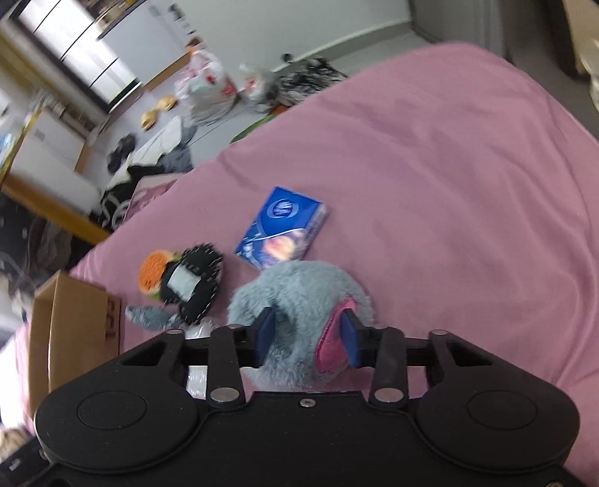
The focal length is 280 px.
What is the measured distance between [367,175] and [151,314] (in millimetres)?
218

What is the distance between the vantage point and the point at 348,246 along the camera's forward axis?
0.683ft

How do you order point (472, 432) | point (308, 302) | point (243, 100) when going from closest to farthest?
point (472, 432)
point (308, 302)
point (243, 100)

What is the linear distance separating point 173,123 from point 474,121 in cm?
153.5

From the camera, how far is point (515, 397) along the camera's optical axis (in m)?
0.045

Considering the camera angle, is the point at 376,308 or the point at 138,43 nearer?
the point at 376,308

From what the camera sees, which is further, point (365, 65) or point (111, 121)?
point (111, 121)

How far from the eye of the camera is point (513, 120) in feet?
0.579

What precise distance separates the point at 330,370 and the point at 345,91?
0.896 feet

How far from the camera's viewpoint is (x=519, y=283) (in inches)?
5.65

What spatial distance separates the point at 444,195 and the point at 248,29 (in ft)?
3.655

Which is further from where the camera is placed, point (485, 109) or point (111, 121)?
point (111, 121)

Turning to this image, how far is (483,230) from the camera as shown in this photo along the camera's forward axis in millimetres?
167

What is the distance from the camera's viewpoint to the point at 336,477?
0.113 feet

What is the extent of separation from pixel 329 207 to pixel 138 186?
1121 millimetres

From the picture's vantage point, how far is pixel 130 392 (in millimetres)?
49

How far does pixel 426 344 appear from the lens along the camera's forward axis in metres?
0.086

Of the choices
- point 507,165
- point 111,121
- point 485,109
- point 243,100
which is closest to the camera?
point 507,165

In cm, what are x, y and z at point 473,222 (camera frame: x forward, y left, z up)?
(17.2, -11.6, 1.7)

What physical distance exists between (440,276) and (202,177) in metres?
0.273

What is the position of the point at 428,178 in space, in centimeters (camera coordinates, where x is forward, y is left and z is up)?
(19.7, -9.3, 5.3)

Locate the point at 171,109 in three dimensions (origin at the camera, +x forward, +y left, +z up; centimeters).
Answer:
(143.6, 85.2, 85.3)

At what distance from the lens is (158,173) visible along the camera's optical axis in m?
1.109
